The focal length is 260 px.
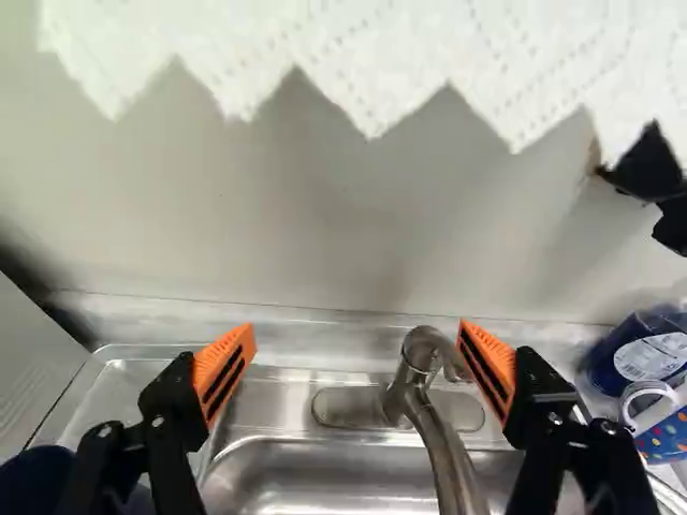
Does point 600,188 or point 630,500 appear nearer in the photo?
point 630,500

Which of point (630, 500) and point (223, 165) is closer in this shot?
point (630, 500)

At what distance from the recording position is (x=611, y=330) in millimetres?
392

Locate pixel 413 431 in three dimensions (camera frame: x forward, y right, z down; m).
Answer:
(0.370, 0.085, 0.236)

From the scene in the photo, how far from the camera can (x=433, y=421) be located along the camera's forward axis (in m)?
0.228

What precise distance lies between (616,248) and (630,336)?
0.139 meters

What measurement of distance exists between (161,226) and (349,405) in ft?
1.153

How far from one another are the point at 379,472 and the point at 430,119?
455mm

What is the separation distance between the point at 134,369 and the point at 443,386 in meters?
0.503

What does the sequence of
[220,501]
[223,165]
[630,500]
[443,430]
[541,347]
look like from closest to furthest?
[630,500], [443,430], [223,165], [220,501], [541,347]

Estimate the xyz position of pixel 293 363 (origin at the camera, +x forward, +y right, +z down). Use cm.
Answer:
(43.8, -10.4, 16.2)

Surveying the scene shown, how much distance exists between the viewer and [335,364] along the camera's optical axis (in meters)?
0.444

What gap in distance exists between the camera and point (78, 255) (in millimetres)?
344

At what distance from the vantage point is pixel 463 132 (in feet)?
0.763

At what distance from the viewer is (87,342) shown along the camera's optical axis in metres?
0.419

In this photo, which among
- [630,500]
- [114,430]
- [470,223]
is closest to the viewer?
[630,500]

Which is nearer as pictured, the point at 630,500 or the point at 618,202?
the point at 630,500

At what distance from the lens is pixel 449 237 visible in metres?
0.312

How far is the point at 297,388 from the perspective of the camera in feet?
1.339

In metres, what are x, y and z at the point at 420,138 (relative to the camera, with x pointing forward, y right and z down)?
(0.237, 0.060, -0.119)

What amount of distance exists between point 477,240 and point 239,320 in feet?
1.157

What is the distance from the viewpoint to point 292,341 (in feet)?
1.380

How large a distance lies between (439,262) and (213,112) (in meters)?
0.293
